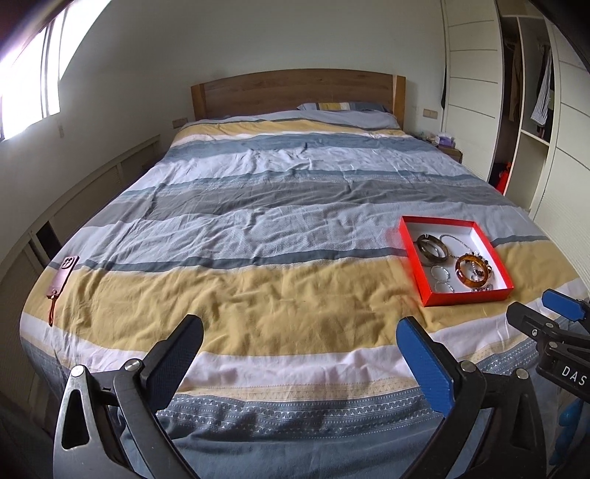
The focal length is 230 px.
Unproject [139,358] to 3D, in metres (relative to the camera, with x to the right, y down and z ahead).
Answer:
(-0.234, 0.156, 0.241)

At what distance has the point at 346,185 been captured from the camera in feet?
2.10

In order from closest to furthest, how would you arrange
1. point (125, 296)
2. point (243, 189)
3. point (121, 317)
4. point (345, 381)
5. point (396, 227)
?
point (345, 381)
point (121, 317)
point (125, 296)
point (396, 227)
point (243, 189)

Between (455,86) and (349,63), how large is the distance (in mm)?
1002

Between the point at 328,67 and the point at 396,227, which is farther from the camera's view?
the point at 328,67

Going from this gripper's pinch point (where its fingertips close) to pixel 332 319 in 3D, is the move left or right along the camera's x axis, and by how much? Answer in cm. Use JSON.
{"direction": "right", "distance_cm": 4.3}

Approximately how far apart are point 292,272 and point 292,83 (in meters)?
1.78

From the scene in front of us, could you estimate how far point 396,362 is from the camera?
249 mm

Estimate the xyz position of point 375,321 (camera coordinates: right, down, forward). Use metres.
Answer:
(0.104, 0.099, 0.294)

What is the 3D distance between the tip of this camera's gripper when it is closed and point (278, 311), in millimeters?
184

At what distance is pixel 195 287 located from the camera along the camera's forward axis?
351mm

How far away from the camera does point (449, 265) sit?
37.6 cm

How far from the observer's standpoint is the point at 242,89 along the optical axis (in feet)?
4.88

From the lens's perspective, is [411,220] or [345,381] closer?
[345,381]

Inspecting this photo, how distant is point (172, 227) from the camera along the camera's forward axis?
49.5cm

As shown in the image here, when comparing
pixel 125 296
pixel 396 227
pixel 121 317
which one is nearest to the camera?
pixel 121 317

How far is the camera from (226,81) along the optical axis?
143.0 cm

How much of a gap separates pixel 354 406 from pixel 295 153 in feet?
3.08

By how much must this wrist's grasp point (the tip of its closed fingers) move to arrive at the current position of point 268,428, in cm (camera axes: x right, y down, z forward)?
(-3.3, 15.0, 5.2)

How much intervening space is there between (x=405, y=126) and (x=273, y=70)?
1.28 meters

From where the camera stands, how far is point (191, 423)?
0.560 ft

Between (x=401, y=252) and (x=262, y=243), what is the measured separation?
270 millimetres

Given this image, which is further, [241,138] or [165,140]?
[165,140]

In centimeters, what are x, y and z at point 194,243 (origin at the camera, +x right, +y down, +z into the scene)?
(-22.4, -1.6, 44.3)

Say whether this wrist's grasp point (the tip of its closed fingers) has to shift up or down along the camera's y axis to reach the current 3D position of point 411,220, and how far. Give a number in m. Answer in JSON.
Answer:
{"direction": "up", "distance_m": 0.100}

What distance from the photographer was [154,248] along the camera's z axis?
0.43 meters

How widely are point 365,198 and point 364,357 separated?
1.422ft
